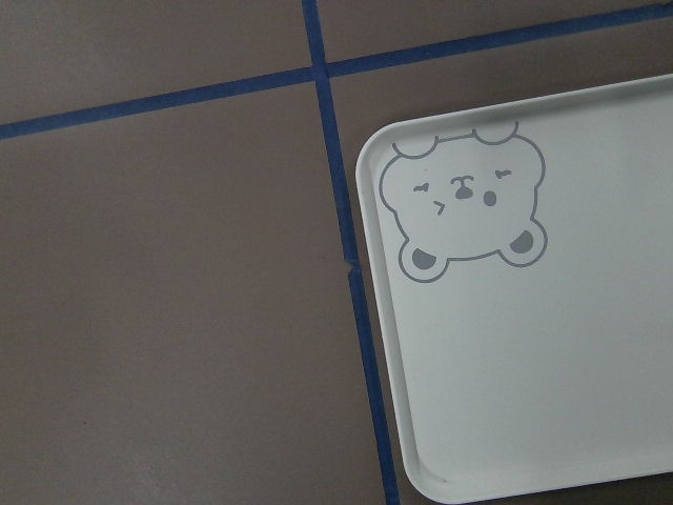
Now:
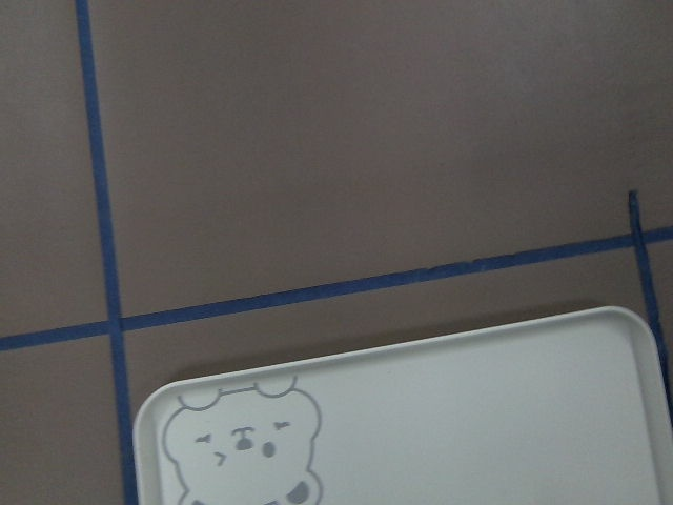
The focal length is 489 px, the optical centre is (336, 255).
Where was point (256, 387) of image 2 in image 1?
[474, 134]
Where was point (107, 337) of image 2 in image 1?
[313, 83]
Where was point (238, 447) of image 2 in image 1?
[457, 196]
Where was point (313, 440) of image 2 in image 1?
[537, 188]
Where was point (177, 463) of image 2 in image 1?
[395, 212]
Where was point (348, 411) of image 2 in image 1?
[574, 158]
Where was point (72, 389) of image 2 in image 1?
[282, 139]
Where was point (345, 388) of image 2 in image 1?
[571, 134]
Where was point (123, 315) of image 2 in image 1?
[327, 60]
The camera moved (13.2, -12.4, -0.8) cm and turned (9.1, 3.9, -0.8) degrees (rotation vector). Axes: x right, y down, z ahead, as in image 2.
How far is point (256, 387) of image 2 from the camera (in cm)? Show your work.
Match in image 1: (474, 134)
Lens distortion: small
Without the rotation = (474, 134) rotated by (-9.1, -3.9, 0.8) degrees = (437, 217)
Parallax in x = 437 - 256 = 181 px
Pixels from centre = 437 - 336 = 101 px
Depth = (focal length × move right - pixels from centre × move ahead) / parallax = (489 × 13.2 - 101 × (-0.8)) / 181 = (6454.8 - (-80.8)) / 181 = 6535.6 / 181 = 36.1 cm
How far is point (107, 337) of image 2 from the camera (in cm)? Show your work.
Match in image 1: (313, 83)
Lens distortion: small
Without the rotation = (313, 83) rotated by (-9.1, -3.9, 0.8) degrees = (283, 165)
Parallax in x = 283 - 107 = 176 px
Pixels from centre = 283 - 336 = -53 px
Depth = (focal length × move right - pixels from centre × move ahead) / parallax = (489 × 13.2 - (-53) × (-0.8)) / 176 = (6454.8 - 42.4) / 176 = 6412.4 / 176 = 36.4 cm
